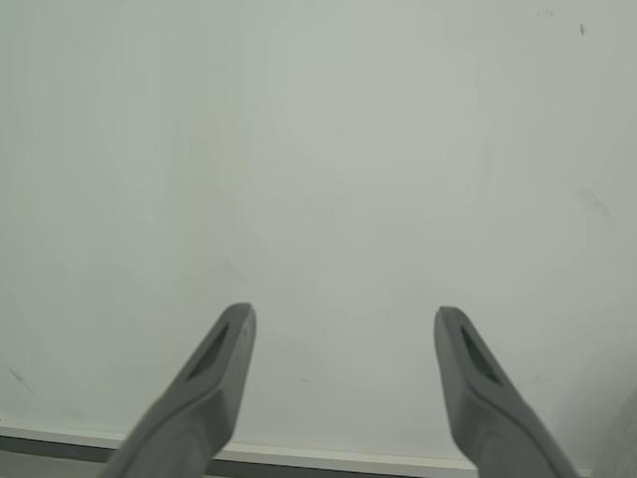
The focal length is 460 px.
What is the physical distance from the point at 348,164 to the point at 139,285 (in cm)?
35.0

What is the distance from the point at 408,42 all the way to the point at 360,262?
0.238 m

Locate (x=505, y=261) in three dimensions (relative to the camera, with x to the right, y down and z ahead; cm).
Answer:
(20.7, 2.4, 49.7)

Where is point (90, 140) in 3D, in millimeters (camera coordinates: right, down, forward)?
(-281, -121, 603)

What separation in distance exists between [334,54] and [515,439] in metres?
0.465

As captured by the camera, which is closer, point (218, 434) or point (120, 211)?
point (218, 434)

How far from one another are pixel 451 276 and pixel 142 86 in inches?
16.32

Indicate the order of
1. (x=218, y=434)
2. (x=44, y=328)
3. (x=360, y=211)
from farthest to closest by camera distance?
(x=44, y=328) > (x=360, y=211) > (x=218, y=434)

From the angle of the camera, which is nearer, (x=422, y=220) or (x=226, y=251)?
(x=422, y=220)

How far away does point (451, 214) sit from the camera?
49.8 cm

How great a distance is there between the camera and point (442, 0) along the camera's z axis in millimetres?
438

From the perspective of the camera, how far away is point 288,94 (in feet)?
1.673

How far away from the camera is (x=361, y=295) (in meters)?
0.564

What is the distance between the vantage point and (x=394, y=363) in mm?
583

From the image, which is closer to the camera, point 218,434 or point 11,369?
point 218,434

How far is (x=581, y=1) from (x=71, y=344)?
2.628 feet

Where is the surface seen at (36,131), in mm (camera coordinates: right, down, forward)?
(-359, -135, 623)

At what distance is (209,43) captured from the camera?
519 millimetres

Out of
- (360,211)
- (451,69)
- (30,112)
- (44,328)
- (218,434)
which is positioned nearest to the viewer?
(218,434)

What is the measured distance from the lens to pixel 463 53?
446 mm

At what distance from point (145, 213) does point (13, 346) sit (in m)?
0.398

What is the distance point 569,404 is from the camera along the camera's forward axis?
529mm

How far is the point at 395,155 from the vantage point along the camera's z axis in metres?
0.496
